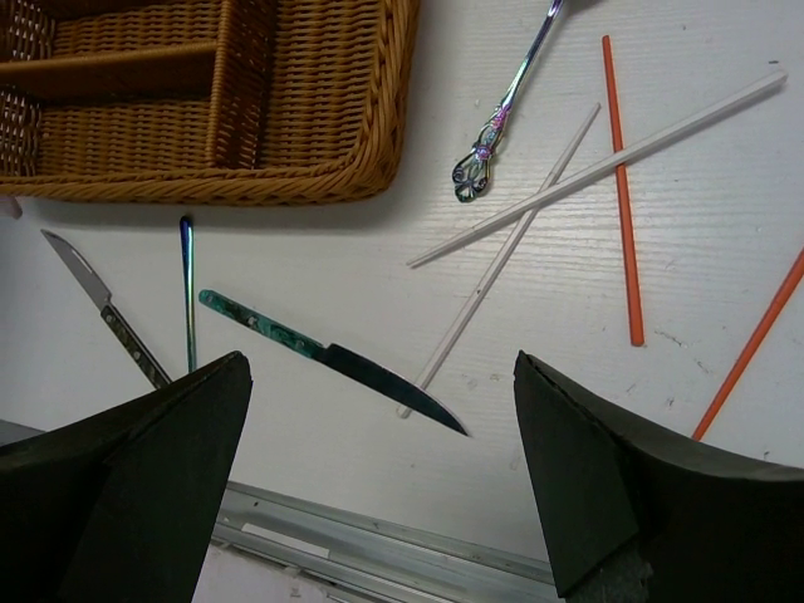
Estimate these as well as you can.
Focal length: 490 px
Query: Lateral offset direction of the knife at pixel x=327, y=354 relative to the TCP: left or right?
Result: left
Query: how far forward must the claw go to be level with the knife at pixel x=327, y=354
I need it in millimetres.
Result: 113 millimetres
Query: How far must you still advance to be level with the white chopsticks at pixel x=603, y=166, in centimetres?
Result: 16.7 centimetres
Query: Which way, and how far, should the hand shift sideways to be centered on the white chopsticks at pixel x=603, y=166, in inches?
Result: right by 4.9 inches
